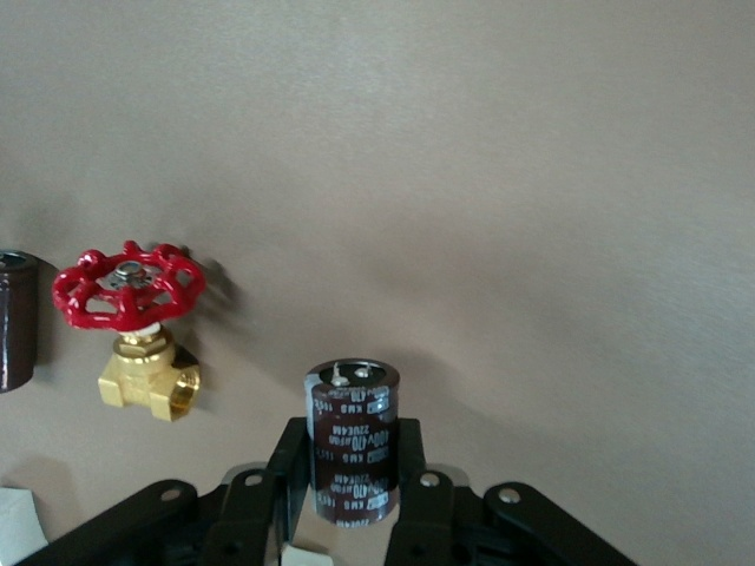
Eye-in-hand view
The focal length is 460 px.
Prompt: Is the dark brown capacitor at (x=352, y=442) more than 3.9 cm in width? Yes or no?
Response: no

Prompt: Tell me whether the red handwheel at (x=131, y=320) is left or right of the dark brown capacitor at (x=352, y=442) in the image.
Response: left

Prompt: Taking the red handwheel at (x=131, y=320) as the starting point, is the dark brown capacitor at (x=352, y=442) up or down in the frame?
Response: down

